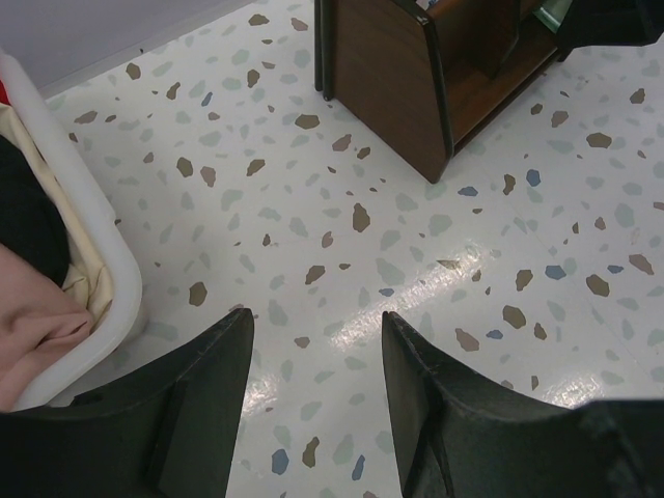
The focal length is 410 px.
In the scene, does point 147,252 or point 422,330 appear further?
point 147,252

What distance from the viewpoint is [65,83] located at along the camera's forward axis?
374mm

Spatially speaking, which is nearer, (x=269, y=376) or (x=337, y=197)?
(x=269, y=376)

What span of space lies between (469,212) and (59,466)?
0.316m

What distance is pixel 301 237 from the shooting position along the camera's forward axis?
0.323 meters

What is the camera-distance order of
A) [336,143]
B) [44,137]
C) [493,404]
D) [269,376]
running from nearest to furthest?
[493,404] < [44,137] < [269,376] < [336,143]

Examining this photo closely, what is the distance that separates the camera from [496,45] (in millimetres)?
296

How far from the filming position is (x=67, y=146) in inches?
9.11

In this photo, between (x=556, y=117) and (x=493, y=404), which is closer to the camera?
(x=493, y=404)

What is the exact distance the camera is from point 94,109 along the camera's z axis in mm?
364

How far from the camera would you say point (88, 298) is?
0.229 meters

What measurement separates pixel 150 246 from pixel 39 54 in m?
0.221

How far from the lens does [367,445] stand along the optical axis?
0.907ft

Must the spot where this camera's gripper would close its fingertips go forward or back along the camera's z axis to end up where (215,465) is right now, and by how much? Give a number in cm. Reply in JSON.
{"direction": "back", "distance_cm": 4.6}

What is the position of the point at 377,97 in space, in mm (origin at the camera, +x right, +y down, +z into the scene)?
(30, -121, 314)

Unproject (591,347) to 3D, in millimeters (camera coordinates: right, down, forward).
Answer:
(185, 69, 293)

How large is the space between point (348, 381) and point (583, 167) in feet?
0.861

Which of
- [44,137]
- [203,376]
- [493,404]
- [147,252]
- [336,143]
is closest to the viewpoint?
[493,404]

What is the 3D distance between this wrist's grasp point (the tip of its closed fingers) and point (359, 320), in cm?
15.8

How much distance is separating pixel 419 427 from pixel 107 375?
28.6 cm

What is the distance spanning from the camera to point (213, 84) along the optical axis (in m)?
0.370

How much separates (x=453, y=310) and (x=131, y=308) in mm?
216

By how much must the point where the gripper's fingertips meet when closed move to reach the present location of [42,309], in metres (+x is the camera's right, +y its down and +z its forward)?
(-0.144, 0.005, 0.056)

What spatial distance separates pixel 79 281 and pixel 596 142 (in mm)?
402

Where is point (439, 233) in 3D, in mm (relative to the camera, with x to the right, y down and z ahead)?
(80, -15, 322)

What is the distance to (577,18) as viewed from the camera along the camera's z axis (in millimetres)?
285

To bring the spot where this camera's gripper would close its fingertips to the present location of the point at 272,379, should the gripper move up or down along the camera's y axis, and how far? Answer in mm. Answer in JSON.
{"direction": "down", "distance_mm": 67}
